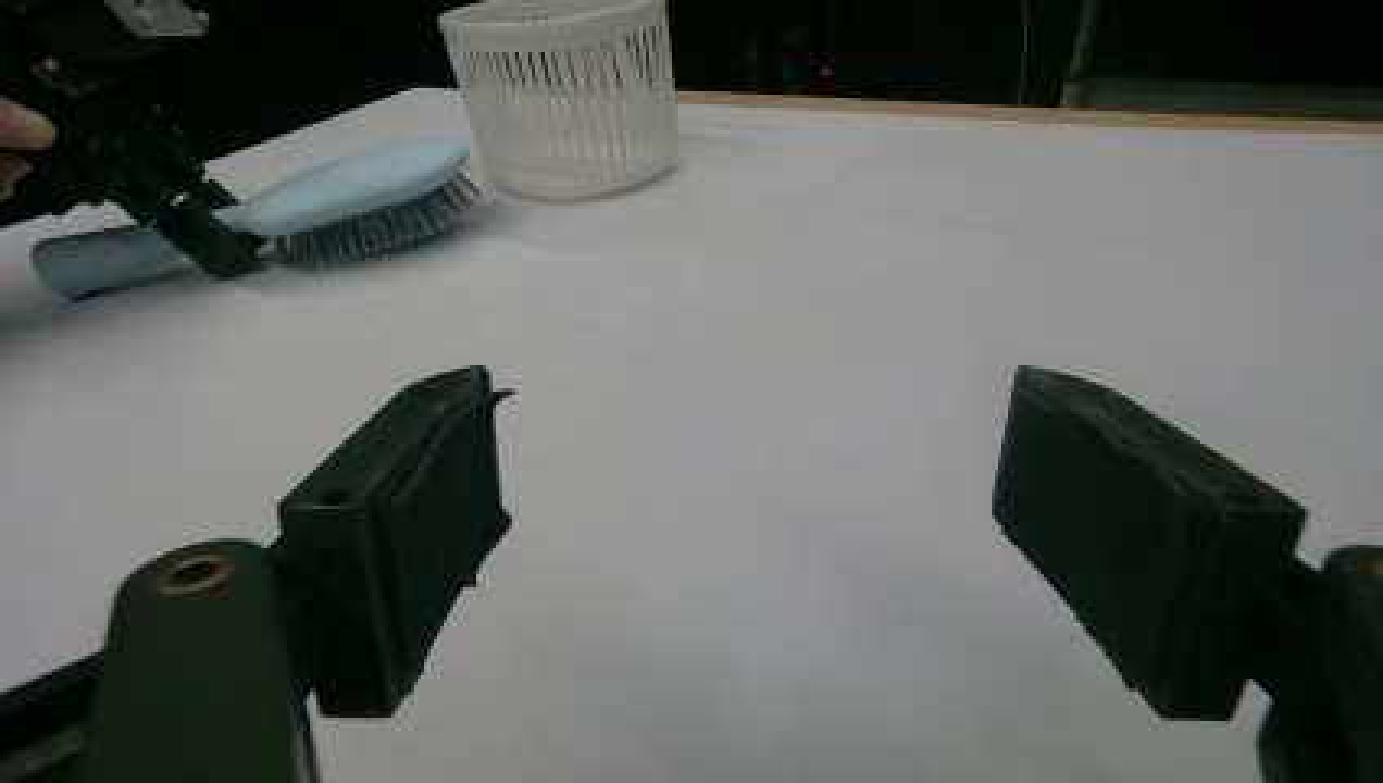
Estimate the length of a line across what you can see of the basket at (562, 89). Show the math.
True size ≈ 11.6 cm
Opposite edges: (467, 107), (675, 86)
Apparent size = √((675 − 467)² + (107 − 86)²) = 209 px
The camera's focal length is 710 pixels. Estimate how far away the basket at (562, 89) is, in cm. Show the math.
Depth = focal length × true size / apparent size = 710 × 11.6 / 209 = 39.4 cm
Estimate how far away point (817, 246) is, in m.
0.32
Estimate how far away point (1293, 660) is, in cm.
6.5
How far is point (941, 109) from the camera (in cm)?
51.3
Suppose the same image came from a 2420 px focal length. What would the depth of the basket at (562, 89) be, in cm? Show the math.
Depth = focal length × true size / apparent size = 2420 × 11.6 / 209 = 134.3 cm
